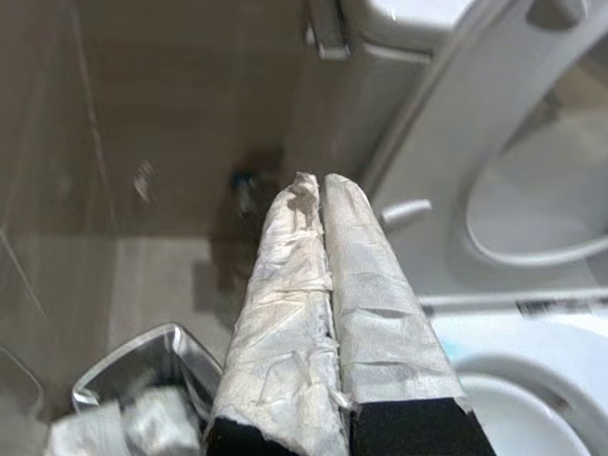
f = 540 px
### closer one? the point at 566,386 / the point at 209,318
point at 566,386

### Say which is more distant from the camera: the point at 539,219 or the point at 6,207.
point at 539,219

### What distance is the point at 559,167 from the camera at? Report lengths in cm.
52.1

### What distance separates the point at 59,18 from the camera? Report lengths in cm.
58.1

